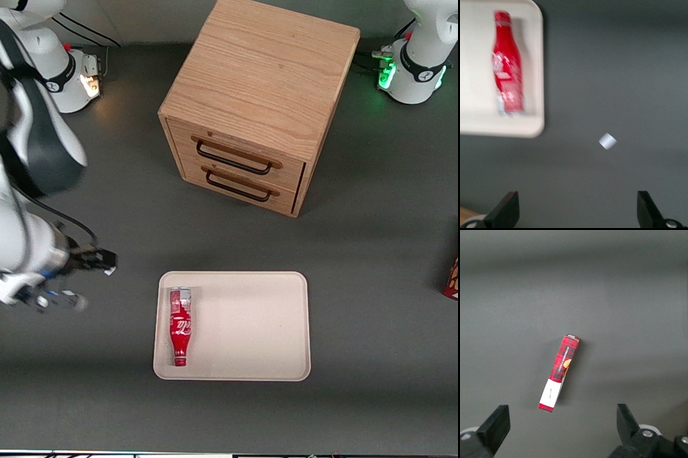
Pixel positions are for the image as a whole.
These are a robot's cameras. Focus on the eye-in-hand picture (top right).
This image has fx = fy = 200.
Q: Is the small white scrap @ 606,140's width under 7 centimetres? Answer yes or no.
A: yes
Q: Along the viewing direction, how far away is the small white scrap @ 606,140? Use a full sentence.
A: The camera sees the small white scrap @ 606,140 at a depth of 43.8 centimetres.
